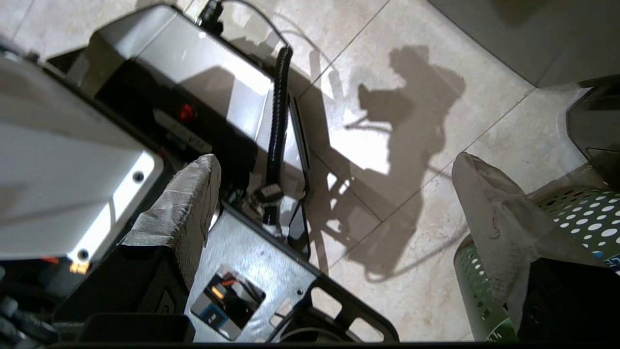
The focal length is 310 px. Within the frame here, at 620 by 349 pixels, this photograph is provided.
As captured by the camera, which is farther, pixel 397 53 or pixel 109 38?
pixel 397 53

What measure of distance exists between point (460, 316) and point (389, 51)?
650mm

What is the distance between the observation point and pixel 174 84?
0.51m

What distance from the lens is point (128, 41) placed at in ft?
1.64

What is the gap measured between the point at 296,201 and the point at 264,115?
14.7 cm

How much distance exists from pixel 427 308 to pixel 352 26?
69.4 centimetres

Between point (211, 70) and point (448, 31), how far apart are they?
49.4cm

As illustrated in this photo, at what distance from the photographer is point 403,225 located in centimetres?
74.3

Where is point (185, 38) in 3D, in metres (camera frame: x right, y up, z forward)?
(-0.193, 0.214, 0.489)

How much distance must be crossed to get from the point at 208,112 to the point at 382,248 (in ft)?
1.68

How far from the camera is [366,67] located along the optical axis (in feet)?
2.30

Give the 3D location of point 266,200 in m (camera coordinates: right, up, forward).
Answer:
(-0.068, -0.039, 0.498)

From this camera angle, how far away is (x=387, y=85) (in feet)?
2.30

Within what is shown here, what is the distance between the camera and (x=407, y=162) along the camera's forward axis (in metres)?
0.71

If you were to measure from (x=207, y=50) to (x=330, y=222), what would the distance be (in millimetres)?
476

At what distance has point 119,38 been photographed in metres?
0.50

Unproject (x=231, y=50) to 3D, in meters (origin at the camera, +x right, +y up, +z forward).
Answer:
(-0.121, 0.192, 0.485)

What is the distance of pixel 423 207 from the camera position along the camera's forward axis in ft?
2.38

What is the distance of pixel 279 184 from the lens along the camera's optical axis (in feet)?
1.65

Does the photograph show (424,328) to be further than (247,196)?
Yes

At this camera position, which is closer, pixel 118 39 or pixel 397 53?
pixel 118 39
